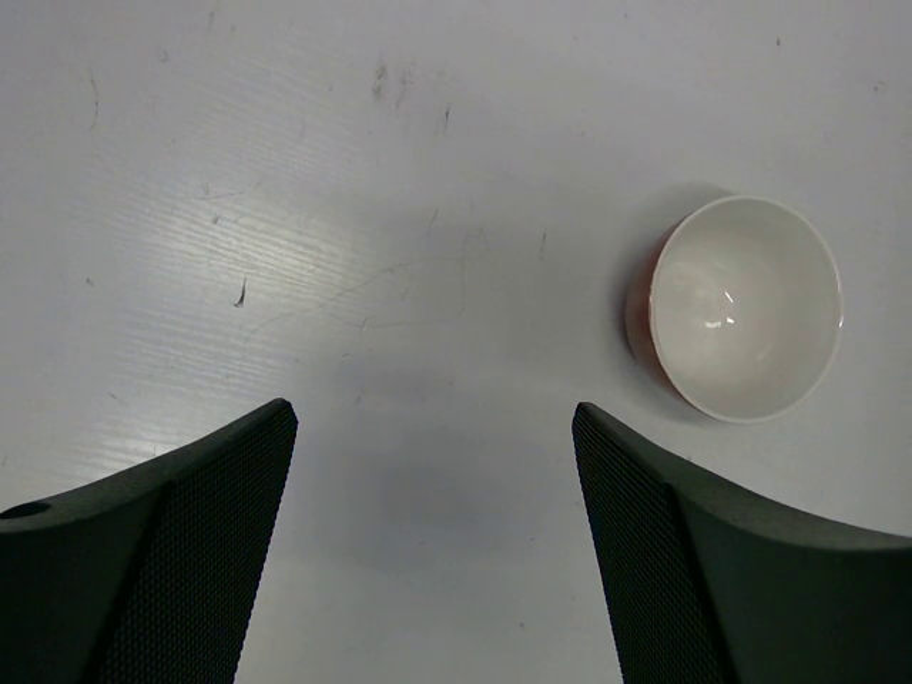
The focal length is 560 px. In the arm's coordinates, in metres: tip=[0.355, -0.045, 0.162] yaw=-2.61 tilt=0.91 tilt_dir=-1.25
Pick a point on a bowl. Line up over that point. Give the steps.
Bowl: at (733, 314)
Spot straight below the gripper: (372, 377)
Offset right in the picture ≈ 0.218 m
Offset up in the picture ≈ 0.038 m
Picture right, in the arm's axes = (cos(yaw), sin(yaw)) = (cos(-2.61), sin(-2.61)) = (-0.862, -0.507)
Picture up, in the arm's axes = (-sin(yaw), cos(yaw)) = (0.507, -0.862)
Move = offset right · picture right + offset up · picture up = 0.218 · (-0.862, -0.507) + 0.038 · (0.507, -0.862) = (-0.169, -0.143) m
New position = tip + move = (0.355, -0.045) + (-0.169, -0.143) = (0.186, -0.188) m
Length of the move = √((-0.169)² + (-0.143)²) = 0.221 m
Lined up already (within 0.02 m)? 0.221 ≥ 0.02, so no
